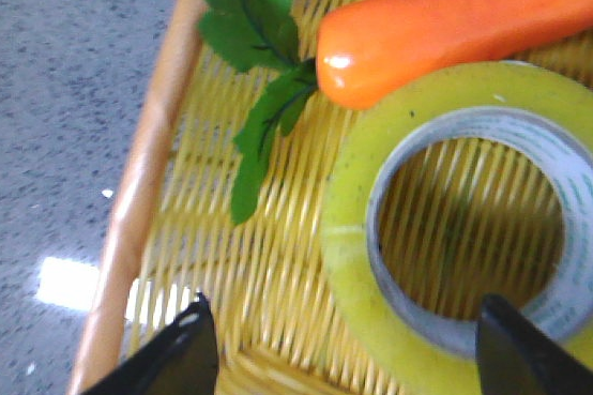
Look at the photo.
distance gripper fingertips→the basket at (304, 394)?
1) 5.5cm
2) 10.8cm
=> 2) 10.8cm
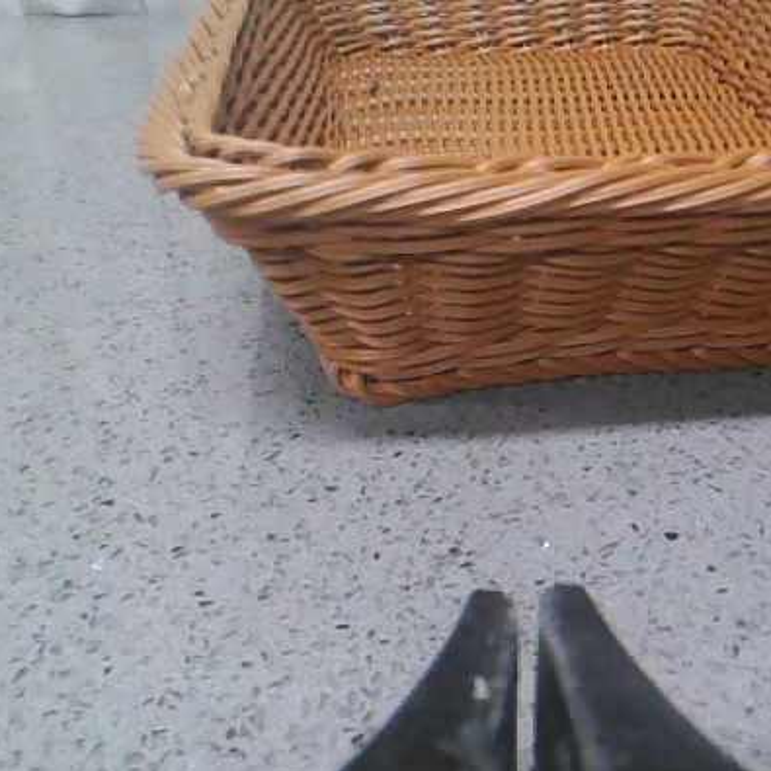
distance gripper fingertips→the basket at (481, 194)?
1) 6.1cm
2) 10.0cm
=> 2) 10.0cm
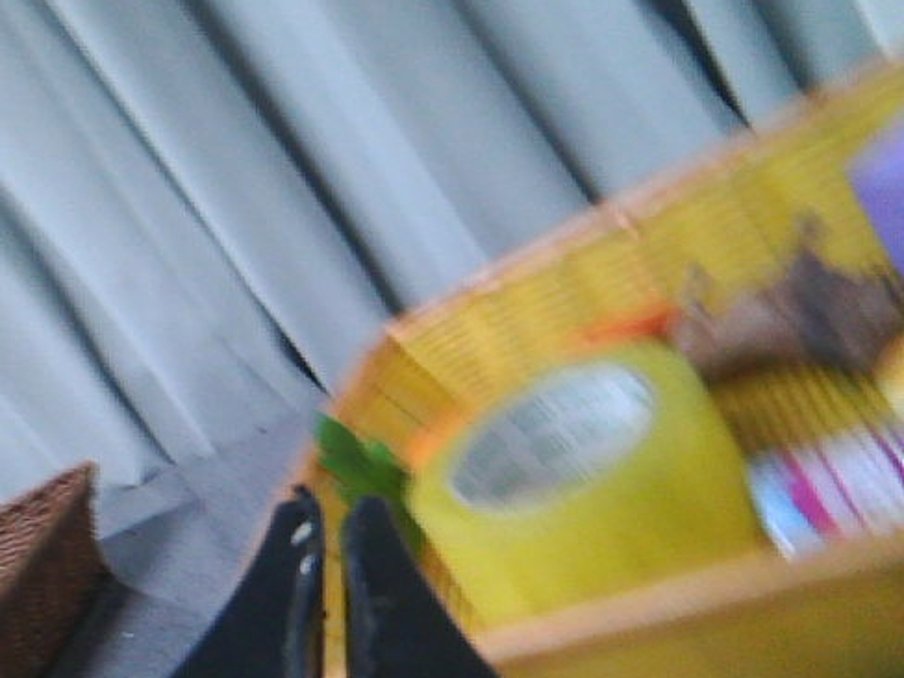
distance gripper fingertips→the basket at (762, 636)?
1) 4.3cm
2) 7.8cm
3) 14.3cm
=> 3) 14.3cm
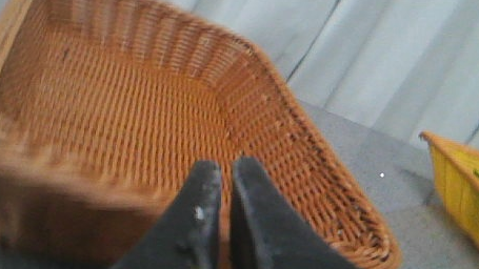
distance gripper fingertips→the brown wicker basket at (96, 89)?
1) 14.6cm
2) 142.4cm
3) 31.1cm
4) 66.6cm
=> 3) 31.1cm
